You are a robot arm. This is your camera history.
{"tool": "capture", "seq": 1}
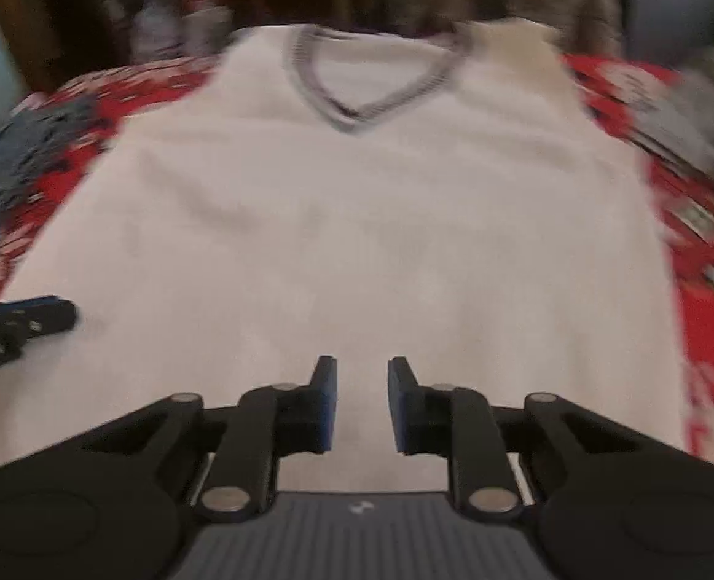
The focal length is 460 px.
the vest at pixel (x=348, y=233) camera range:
10.5 inches.
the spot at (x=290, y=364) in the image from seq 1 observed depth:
8.6 inches.
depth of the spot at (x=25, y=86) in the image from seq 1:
53.9 inches.
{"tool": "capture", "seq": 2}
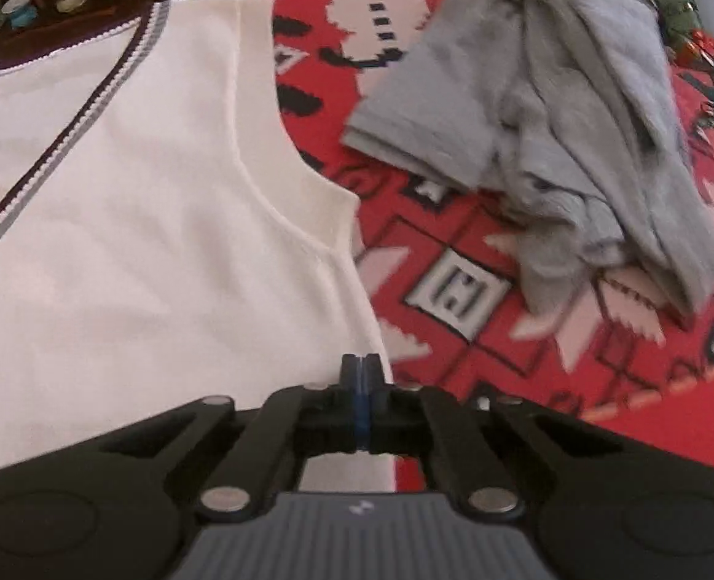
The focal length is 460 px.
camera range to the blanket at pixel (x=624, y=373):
7.1 inches.
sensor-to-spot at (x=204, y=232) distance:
8.3 inches.
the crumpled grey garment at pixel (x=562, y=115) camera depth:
7.9 inches.
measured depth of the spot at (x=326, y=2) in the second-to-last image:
59.9 inches.
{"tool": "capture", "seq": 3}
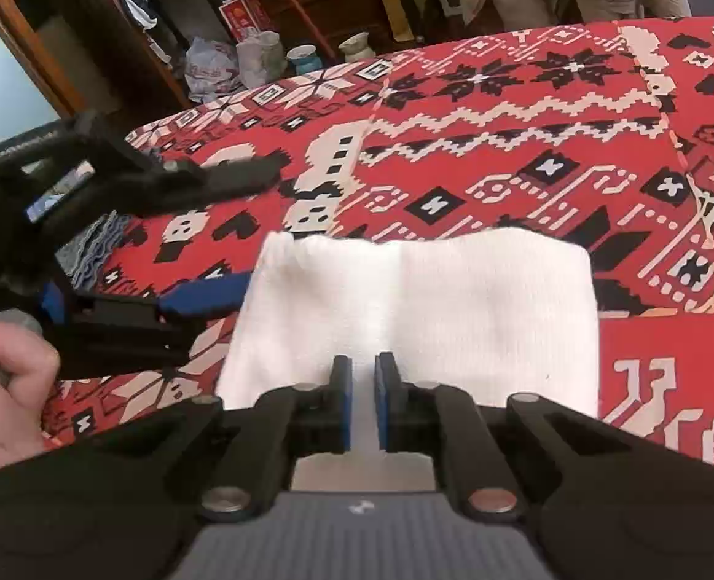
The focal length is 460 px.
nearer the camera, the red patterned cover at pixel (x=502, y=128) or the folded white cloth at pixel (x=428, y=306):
The folded white cloth.
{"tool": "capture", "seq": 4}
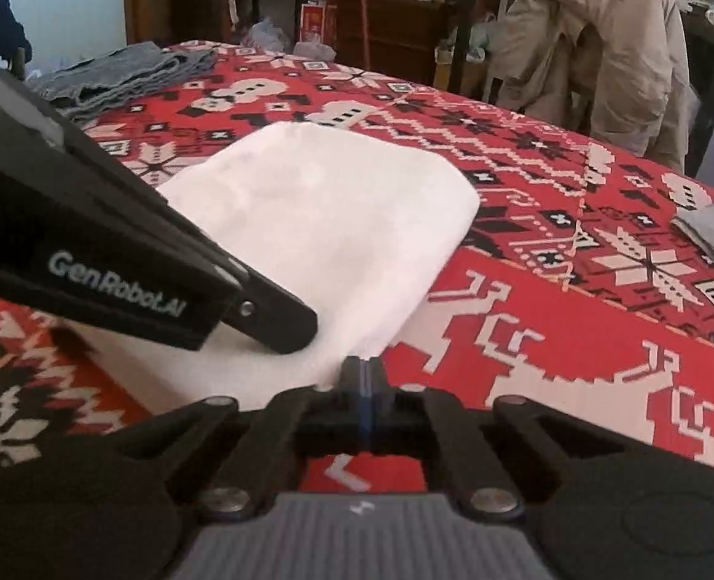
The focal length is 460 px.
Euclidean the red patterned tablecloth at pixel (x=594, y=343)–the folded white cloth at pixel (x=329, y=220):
6.1 inches.
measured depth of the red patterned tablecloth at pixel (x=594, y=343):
8.8 inches.
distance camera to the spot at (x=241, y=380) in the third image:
6.7 inches.
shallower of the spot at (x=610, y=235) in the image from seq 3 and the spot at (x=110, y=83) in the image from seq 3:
The spot at (x=610, y=235) in the image from seq 3.
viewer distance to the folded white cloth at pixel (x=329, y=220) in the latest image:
8.6 inches.
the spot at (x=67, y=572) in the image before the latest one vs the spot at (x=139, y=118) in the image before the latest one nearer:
The spot at (x=67, y=572) in the image before the latest one.
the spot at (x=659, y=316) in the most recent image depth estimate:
9.5 inches.
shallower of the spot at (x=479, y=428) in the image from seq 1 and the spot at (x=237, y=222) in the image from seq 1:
The spot at (x=479, y=428) in the image from seq 1.
